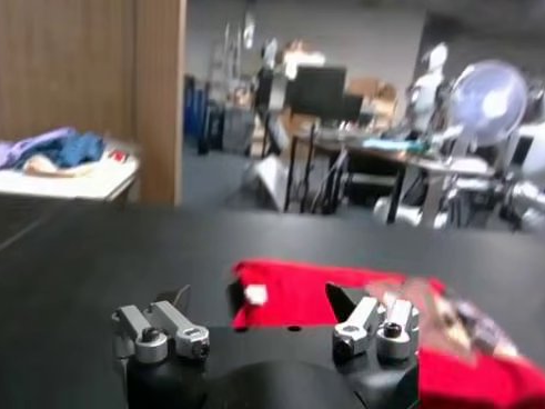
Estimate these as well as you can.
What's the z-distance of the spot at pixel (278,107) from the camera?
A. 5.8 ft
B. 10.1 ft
B. 10.1 ft
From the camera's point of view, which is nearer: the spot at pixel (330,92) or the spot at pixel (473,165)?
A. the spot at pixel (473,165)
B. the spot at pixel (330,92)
A. the spot at pixel (473,165)
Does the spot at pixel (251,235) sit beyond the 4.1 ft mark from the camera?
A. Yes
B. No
B. No
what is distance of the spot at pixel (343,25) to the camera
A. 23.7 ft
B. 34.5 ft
A. 23.7 ft
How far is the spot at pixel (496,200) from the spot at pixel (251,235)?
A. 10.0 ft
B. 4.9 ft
B. 4.9 ft
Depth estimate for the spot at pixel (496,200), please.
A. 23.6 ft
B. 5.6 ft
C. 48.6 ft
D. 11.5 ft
B. 5.6 ft
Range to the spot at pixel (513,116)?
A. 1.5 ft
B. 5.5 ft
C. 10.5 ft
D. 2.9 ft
B. 5.5 ft
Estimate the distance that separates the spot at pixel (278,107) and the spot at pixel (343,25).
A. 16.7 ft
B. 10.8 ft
A. 16.7 ft
